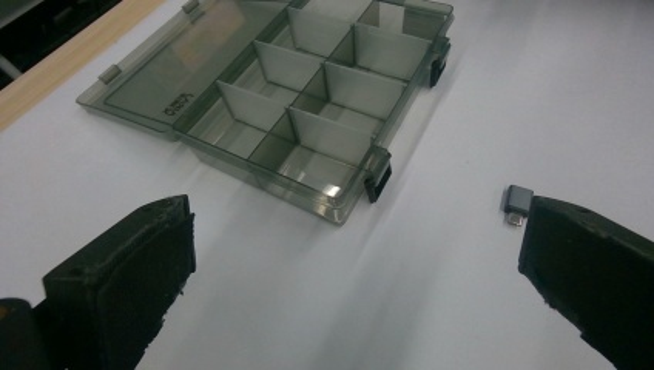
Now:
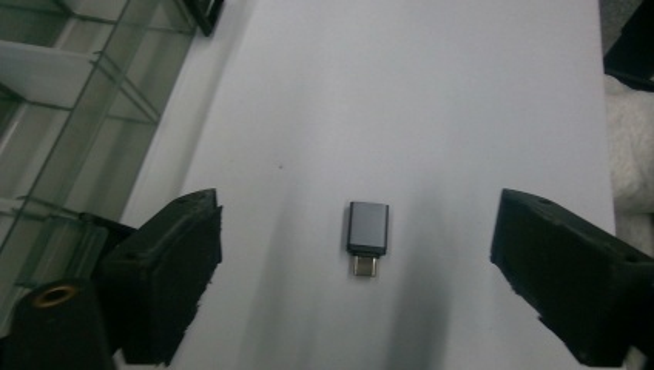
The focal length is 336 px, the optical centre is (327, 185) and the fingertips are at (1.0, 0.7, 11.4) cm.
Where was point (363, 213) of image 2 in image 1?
[518, 192]
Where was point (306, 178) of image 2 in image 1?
[482, 169]
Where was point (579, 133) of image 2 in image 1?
out of view
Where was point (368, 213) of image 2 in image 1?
[521, 192]
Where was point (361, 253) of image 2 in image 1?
[514, 212]
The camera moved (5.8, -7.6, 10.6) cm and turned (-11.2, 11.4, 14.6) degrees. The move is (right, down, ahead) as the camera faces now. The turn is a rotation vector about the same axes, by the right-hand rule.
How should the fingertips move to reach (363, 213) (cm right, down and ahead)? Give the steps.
Same point in image 1: (518, 192)
Lens distortion: small
With the camera's turn undone = (518, 192) rotated by (11.2, -11.4, -14.6) degrees = (430, 91)
Parallax in y = 91 - 213 = -122 px
Pixels from centre = 91 - 185 = -94 px
Depth = (focal length * move down - pixels from centre * move ahead) / parallax = (336 * (-7.6) - (-94) * 10.6) / (-122) = (-2553.6 - (-996.4)) / (-122) = -1557.2 / (-122) = 12.8 cm
Right of the camera = (x - centre x) * depth / focal length = (363 - 327) * 12.8 / 336 = 1.4 cm
Down from the camera = (y - centre y) * depth / focal length = (213 - 185) * 12.8 / 336 = 1.1 cm
Offset = (right, down, depth) - fingertips = (1.4, 1.1, 12.8) - (1.0, 0.7, 11.4) = (0.4, 0.4, 1.4) cm
Between the fingers? maybe
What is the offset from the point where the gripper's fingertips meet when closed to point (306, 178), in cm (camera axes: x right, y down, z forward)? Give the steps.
Same point in image 1: (482, 169)
Lens distortion: small
With the camera's turn undone = (482, 169) rotated by (11.2, -11.4, -14.6) degrees = (395, 76)
Parallax in y = 76 - 178 = -102 px
Pixels from centre = 76 - 185 = -109 px
Depth = (focal length * move down - pixels from centre * move ahead) / parallax = (336 * (-7.6) - (-109) * 10.6) / (-102) = (-2553.6 - (-1155.4)) / (-102) = -1398.2 / (-102) = 13.7 cm
Right of the camera = (x - centre x) * depth / focal length = (306 - 327) * 13.7 / 336 = -0.9 cm
Down from the camera = (y - centre y) * depth / focal length = (178 - 185) * 13.7 / 336 = -0.3 cm
Offset = (right, down, depth) - fingertips = (-0.9, -0.3, 13.7) - (1.0, 0.7, 11.4) = (-1.9, -1.0, 2.3) cm
Between the fingers? no
